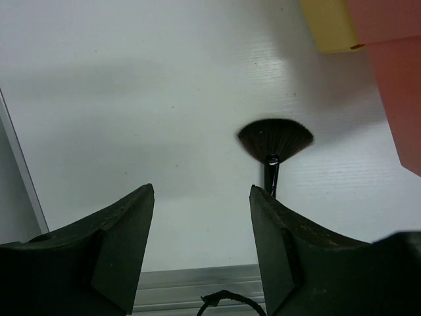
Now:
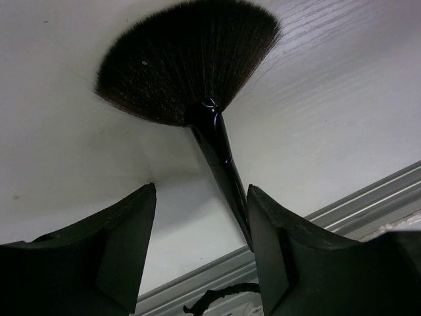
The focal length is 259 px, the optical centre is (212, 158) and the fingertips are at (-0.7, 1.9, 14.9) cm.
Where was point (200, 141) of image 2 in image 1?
[265, 173]
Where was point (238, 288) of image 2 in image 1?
[244, 297]
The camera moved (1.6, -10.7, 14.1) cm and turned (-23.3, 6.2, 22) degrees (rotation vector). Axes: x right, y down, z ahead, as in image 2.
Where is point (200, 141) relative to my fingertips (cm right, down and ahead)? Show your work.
Same point in image 1: (265, 173)
Lens distortion: small
Corrected for the turn = (265, 173) rotated by (23.3, -6.2, -22) degrees = (220, 50)
Parallax in y = 50 − 141 = -91 px
Pixels from centre = 50 − 158 = -108 px
Depth = (focal length × move down − pixels from centre × move ahead) ÷ parallax = (259 × (-10.7) − (-108) × 14.1) ÷ (-91) = (-2771.3 − (-1522.8)) ÷ (-91) = -1248.5 ÷ (-91) = 13.7 cm
Right of the camera = (x − centre x) × depth ÷ focal length = (200 − 212) × 13.7 ÷ 259 = -0.6 cm
Down from the camera = (y − centre y) × depth ÷ focal length = (141 − 158) × 13.7 ÷ 259 = -0.9 cm
From the fingertips = (right, down, depth) − fingertips = (-0.6, -0.9, 13.7) − (-0.7, 1.9, 14.9) = (0.1, -2.8, -1.2) cm
Between the fingers? no
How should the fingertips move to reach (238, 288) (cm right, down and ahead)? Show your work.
Same point in image 1: (244, 297)
Lens distortion: small
Corrected for the turn = (244, 297) rotated by (23.3, -6.2, -22) degrees = (239, 168)
Parallax in y = 168 − 288 = -120 px
Pixels from centre = 168 − 158 = 10 px
Depth = (focal length × move down − pixels from centre × move ahead) ÷ parallax = (259 × (-10.7) − 10 × 14.1) ÷ (-120) = (-2771.3 − 141) ÷ (-120) = -2912.3 ÷ (-120) = 24.3 cm
Right of the camera ≈ 2.4 cm
Down from the camera ≈ 12.4 cm
From the fingertips = (right, down, depth) − fingertips = (2.4, 12.4, 24.3) − (-0.7, 1.9, 14.9) = (3.1, 10.5, 9.4) cm
Between the fingers? no
